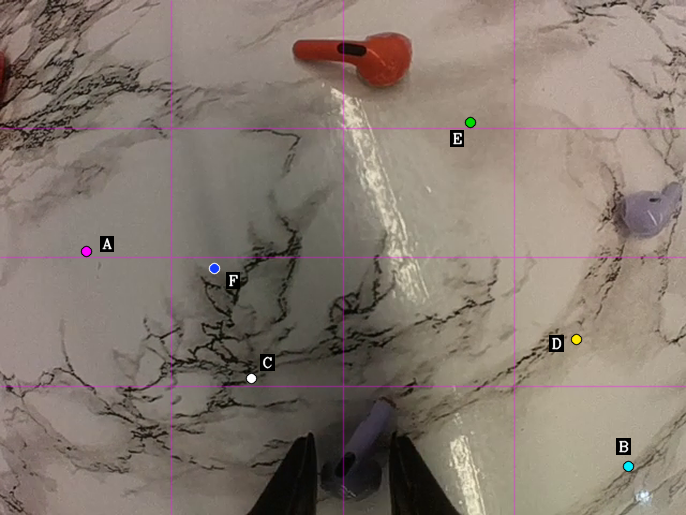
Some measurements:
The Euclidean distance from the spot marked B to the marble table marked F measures 16.3 cm.
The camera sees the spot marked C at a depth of 9.7 cm.
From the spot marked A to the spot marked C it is 6.9 cm.
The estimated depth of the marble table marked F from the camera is 9.6 cm.
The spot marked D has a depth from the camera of 9.4 cm.
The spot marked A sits 9.7 cm from the camera.
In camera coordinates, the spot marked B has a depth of 9.5 cm.
